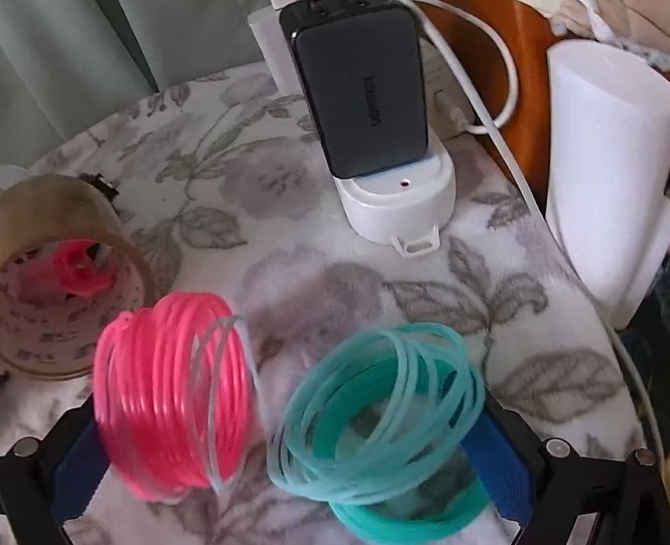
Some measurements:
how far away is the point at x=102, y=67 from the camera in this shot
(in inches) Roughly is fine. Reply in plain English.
Relative to the camera, the point at x=102, y=67 sits at a depth of 9 in.
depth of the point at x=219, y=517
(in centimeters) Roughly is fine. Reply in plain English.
From the lens, the point at x=219, y=517 is about 12 cm away.
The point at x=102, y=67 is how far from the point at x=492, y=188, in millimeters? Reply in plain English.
A string stretched from the point at x=492, y=188 to the point at x=102, y=67 would measure 313 mm.
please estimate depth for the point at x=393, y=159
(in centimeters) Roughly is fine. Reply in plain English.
The camera sees the point at x=393, y=159 at a depth of 14 cm.
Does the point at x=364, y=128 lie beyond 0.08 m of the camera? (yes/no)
Yes.
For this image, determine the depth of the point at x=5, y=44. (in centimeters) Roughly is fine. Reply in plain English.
The range from the camera to the point at x=5, y=44 is 16 cm.
